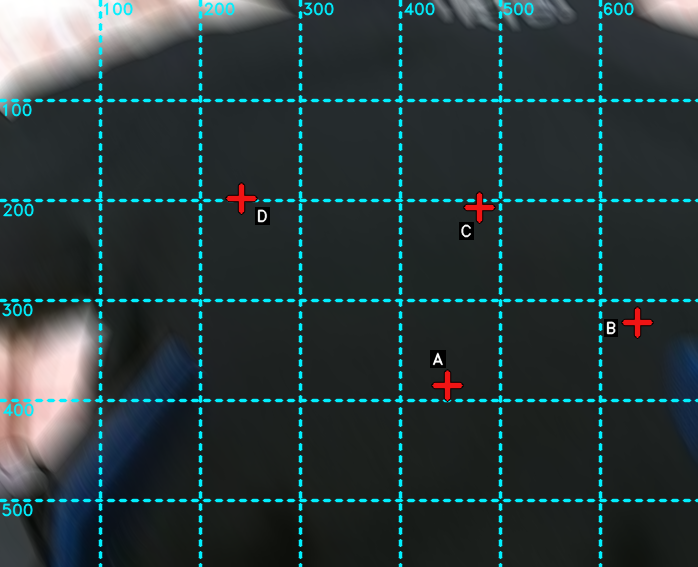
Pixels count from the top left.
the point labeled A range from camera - 0.196 metres
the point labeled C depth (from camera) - 0.234 metres
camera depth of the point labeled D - 0.233 metres
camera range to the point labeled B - 0.207 metres
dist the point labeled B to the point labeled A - 0.082 metres
